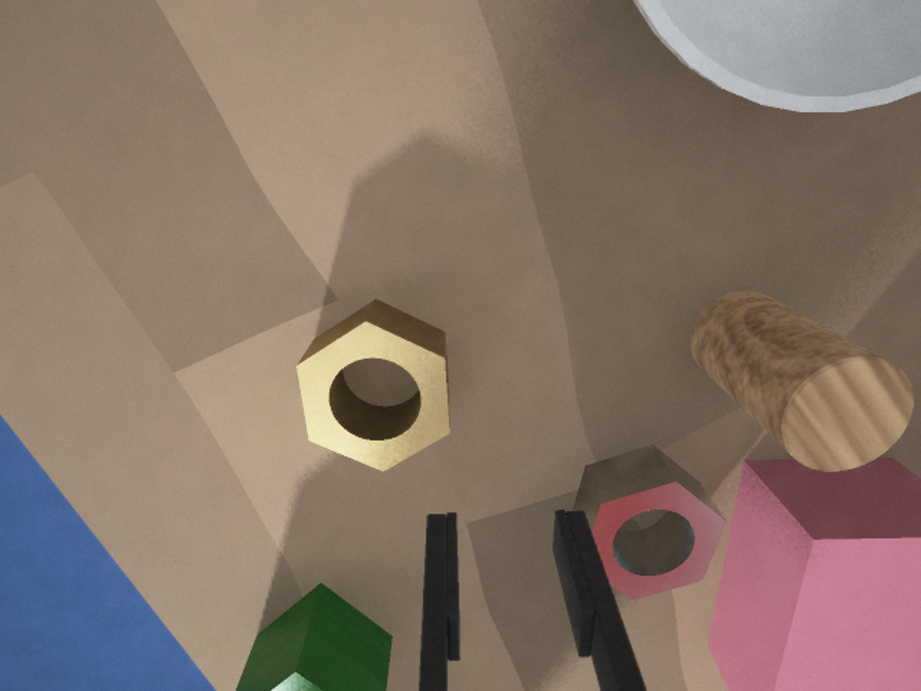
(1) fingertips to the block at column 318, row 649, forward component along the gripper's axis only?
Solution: Roughly 4.3 centimetres ahead of the tips.
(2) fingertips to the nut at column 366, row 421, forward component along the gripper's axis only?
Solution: Roughly 5.7 centimetres ahead of the tips.
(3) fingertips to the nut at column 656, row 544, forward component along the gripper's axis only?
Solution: Roughly 5.7 centimetres ahead of the tips.
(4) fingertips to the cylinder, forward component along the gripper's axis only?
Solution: Roughly 1.7 centimetres ahead of the tips.
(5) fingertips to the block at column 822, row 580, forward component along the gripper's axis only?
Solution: Roughly 2.8 centimetres ahead of the tips.
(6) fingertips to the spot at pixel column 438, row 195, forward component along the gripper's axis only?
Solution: Roughly 6.9 centimetres ahead of the tips.
